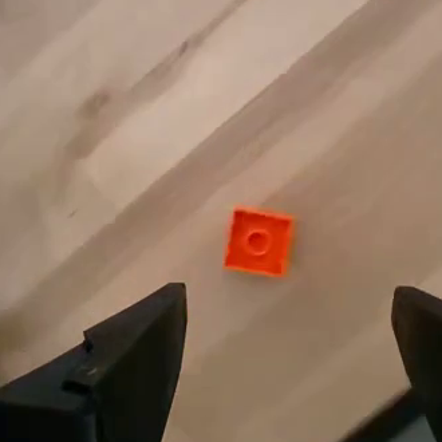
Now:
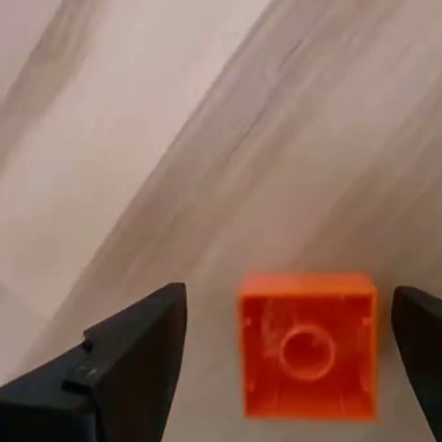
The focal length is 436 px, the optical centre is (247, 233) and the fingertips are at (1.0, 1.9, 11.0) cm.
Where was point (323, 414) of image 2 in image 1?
[258, 270]
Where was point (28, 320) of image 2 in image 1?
[108, 209]
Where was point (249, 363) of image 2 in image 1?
[231, 241]
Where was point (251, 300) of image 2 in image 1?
[237, 212]
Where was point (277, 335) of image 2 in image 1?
[247, 231]
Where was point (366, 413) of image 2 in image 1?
[277, 272]
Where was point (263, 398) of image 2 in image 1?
[233, 258]
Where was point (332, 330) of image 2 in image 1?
[272, 233]
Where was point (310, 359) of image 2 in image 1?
[259, 244]
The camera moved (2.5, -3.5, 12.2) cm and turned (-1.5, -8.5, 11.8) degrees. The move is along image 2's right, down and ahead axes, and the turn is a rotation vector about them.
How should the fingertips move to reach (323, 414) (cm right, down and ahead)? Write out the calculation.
Same point in image 1: (258, 270)
Lens distortion: small
Corrected for the turn = (258, 270) rotated by (1.5, 8.5, -11.8) degrees = (329, 249)
Shift in y = 249 - 414 = -165 px
Pixels from centre = 249 - 233 = 16 px
Depth = (focal length * move down - pixels from centre * move ahead) / shift = (436 * (-3.5) - 16 * 12.2) / (-165) = (-1526 - 195.2) / (-165) = -1721.2 / (-165) = 10.4 cm
Right of the camera = (x - centre x) * depth / focal length = (323 - 247) * 10.4 / 436 = 1.8 cm
Down from the camera = (y - centre y) * depth / focal length = (414 - 233) * 10.4 / 436 = 4.3 cm
Offset = (right, down, depth) - fingertips = (1.8, 4.3, 10.4) - (1.0, 1.9, 11.0) = (0.8, 2.4, -0.6) cm
Would the fingertips close on that exact spot? no
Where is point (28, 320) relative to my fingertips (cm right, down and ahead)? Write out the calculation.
Same point in image 1: (108, 209)
Lens distortion: small
Corrected for the turn = (108, 209) rotated by (1.5, 8.5, -11.8) degrees = (173, 220)
Shift in x = 173 - 28 = 145 px
Pixels from centre = 173 - 247 = -74 px
Depth = (focal length * move right - pixels from centre * move ahead) / shift = (436 * 2.5 - (-74) * 12.2) / 145 = (1090 - (-902.8)) / 145 = 1992.8 / 145 = 13.7 cm
Right of the camera = (x - centre x) * depth / focal length = (28 - 247) * 13.7 / 436 = -6.9 cm
Down from the camera = (y - centre y) * depth / focal length = (320 - 233) * 13.7 / 436 = 2.7 cm
Offset = (right, down, depth) - fingertips = (-6.9, 2.7, 13.7) - (1.0, 1.9, 11.0) = (-7.9, 0.8, 2.7) cm
Would the fingertips close on that exact spot? no
